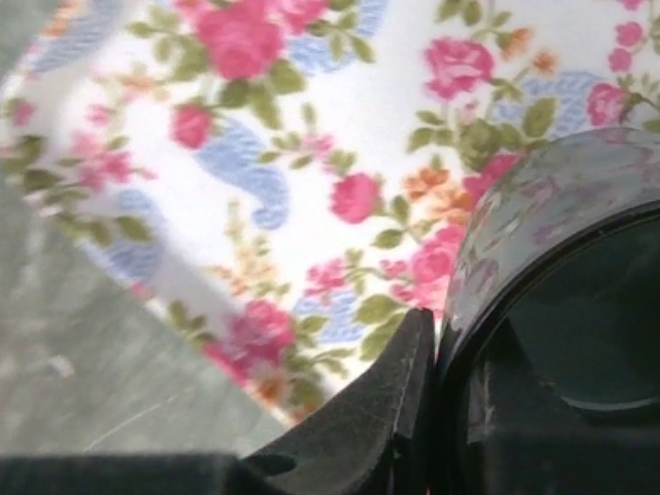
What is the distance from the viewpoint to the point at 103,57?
0.774ft

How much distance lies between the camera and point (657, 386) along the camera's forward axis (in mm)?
154

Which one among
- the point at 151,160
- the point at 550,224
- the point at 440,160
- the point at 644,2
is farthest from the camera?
the point at 151,160

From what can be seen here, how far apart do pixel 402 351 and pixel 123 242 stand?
0.146m

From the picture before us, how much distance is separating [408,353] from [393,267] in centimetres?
11.3

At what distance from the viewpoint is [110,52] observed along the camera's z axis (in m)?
0.235

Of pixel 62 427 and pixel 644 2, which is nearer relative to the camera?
pixel 644 2

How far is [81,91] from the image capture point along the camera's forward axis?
0.240 metres

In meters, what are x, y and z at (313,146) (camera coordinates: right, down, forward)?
(-0.004, -0.030, 0.225)

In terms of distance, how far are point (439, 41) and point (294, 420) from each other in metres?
0.125

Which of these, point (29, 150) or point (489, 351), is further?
point (29, 150)

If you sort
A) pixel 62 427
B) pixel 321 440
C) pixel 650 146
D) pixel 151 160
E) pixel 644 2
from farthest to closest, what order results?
1. pixel 62 427
2. pixel 151 160
3. pixel 644 2
4. pixel 650 146
5. pixel 321 440

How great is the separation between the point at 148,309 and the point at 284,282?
4.9cm

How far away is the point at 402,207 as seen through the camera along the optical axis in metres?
0.221

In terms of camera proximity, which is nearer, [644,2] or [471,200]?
[644,2]

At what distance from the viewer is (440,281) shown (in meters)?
0.223

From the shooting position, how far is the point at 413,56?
210mm

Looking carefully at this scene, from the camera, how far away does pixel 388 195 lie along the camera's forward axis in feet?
0.727

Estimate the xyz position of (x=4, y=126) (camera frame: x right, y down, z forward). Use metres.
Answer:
(-0.092, -0.035, 0.235)

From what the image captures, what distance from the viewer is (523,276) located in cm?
9.9

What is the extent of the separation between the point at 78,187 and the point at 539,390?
186 mm

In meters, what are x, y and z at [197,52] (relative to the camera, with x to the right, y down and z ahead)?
(-0.038, -0.058, 0.228)

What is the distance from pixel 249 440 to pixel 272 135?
0.345 feet
